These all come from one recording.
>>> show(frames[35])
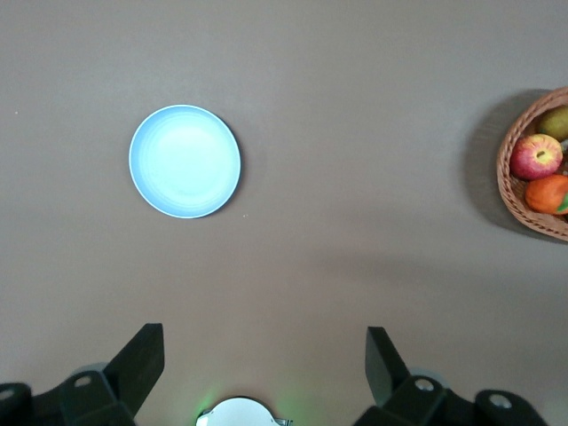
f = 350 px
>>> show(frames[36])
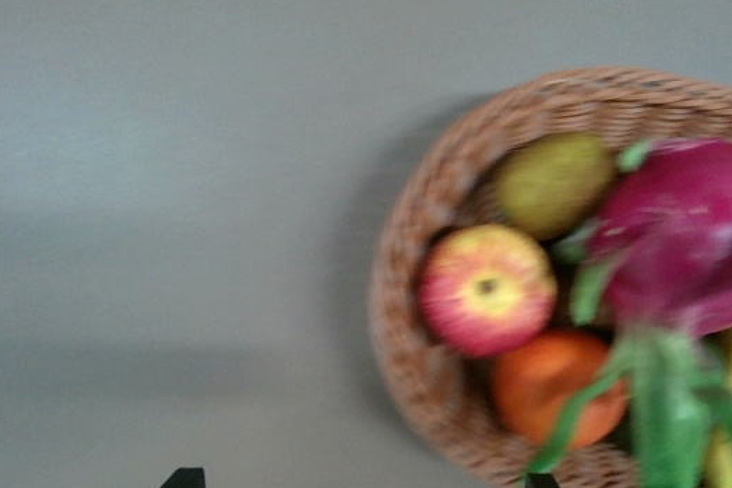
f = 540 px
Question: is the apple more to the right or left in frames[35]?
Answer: right

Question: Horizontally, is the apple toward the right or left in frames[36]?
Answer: right

